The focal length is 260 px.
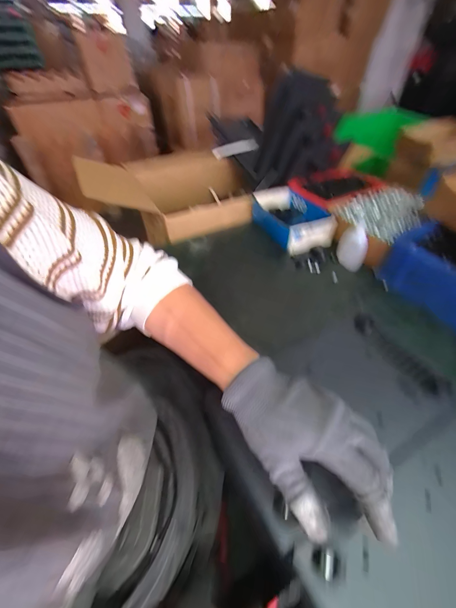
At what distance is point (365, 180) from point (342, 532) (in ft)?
2.114

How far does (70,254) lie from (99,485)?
180mm

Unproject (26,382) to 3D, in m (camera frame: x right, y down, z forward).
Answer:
(-0.125, 0.049, 0.159)

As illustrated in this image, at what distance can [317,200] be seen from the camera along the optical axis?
543 millimetres

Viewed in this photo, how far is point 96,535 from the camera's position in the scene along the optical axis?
0.582 feet

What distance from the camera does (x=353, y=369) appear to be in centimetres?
31.4

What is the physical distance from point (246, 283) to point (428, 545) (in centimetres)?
36.5

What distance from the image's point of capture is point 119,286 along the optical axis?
0.856 feet

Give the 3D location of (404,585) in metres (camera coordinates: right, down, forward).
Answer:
(0.135, 0.216, 0.198)

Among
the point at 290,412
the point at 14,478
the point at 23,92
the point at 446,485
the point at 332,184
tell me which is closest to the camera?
the point at 14,478

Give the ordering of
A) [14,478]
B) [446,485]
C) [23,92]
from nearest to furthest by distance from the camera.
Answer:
[14,478], [446,485], [23,92]

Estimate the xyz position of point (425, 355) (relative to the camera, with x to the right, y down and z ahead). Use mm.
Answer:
(260, 68, 339)

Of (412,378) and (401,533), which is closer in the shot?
(401,533)

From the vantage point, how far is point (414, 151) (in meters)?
0.673

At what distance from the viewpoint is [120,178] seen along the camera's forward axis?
0.668m

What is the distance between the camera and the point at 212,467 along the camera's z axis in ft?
1.351

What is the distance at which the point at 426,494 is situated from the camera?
228 mm

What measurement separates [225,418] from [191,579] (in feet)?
0.695

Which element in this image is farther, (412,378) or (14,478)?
(412,378)

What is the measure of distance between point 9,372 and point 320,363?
0.956 ft

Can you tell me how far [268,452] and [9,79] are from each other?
9.609ft

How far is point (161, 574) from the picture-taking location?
0.267m
